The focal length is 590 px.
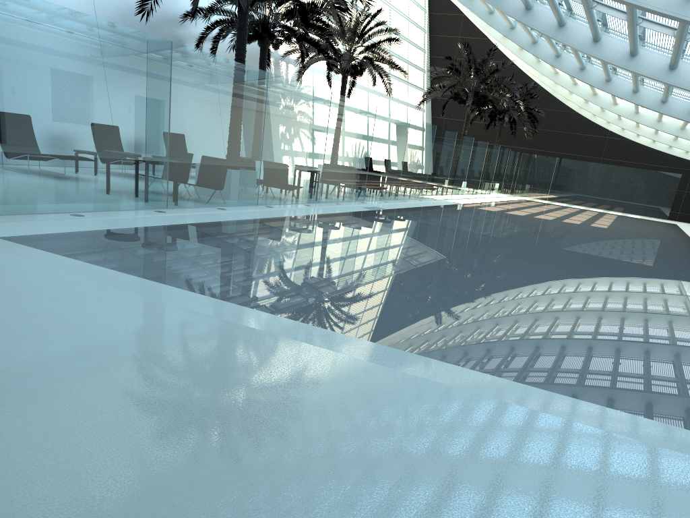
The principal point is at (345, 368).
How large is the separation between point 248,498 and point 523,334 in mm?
4105

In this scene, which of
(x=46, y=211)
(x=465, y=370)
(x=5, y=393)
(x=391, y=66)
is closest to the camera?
(x=5, y=393)

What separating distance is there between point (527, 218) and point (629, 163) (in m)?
20.0

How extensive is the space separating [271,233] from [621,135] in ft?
112

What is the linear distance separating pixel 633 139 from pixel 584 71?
18320mm

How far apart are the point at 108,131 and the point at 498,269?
6366mm

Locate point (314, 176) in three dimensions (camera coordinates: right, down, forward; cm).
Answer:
(-77, -480, 1469)

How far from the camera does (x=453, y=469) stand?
9.76 ft

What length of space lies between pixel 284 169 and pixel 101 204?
17.5 ft

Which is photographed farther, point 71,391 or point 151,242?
point 151,242

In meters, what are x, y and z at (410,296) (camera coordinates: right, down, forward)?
(0.75, -0.83, 6.75)

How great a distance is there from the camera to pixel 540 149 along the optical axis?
1502 inches

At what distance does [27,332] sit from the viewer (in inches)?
155

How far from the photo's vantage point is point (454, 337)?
5.40m

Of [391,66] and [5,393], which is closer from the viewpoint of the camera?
[5,393]

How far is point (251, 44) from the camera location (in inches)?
859

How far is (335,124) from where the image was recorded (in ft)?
49.0

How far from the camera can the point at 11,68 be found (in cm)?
730

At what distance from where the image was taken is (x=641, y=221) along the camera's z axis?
100 ft

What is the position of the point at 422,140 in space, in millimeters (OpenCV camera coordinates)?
(2729, -8051, 20782)

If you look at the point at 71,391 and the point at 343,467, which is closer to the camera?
the point at 343,467

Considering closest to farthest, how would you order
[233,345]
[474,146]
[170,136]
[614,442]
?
[614,442] < [233,345] < [170,136] < [474,146]

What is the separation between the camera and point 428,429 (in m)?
3.38
